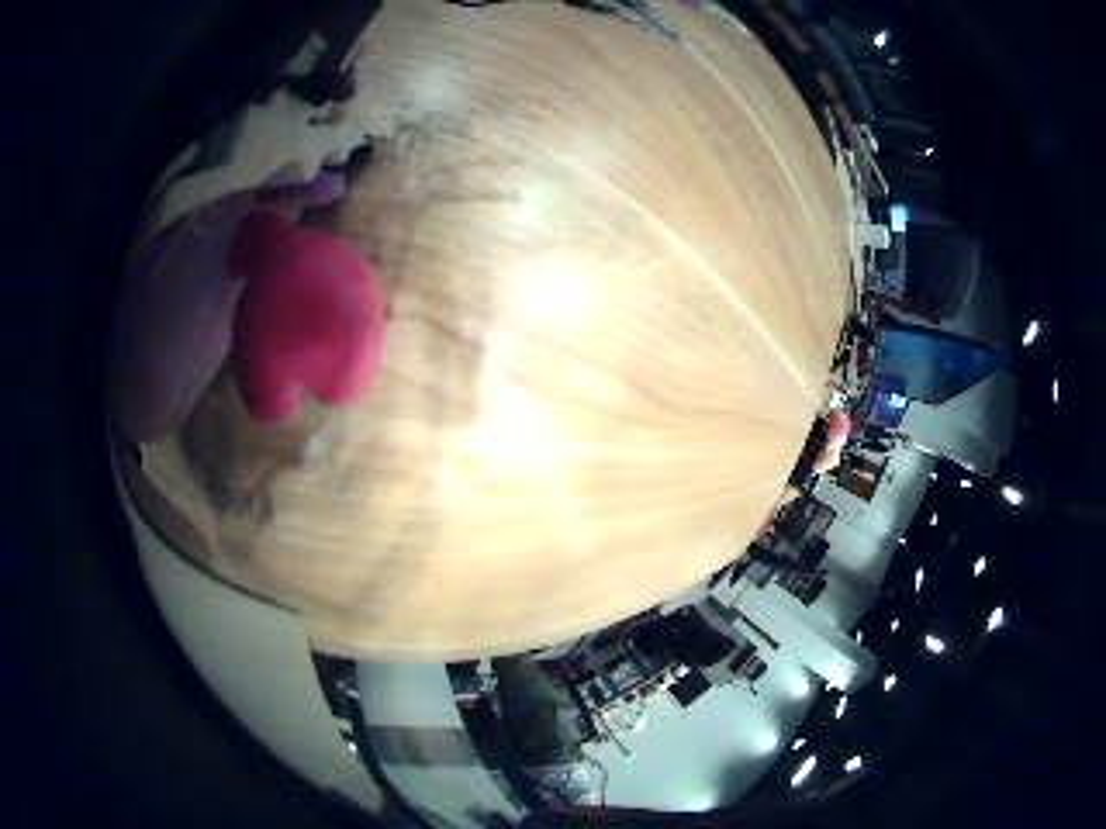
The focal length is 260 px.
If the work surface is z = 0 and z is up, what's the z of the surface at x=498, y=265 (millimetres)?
0mm
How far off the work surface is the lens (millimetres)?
84mm
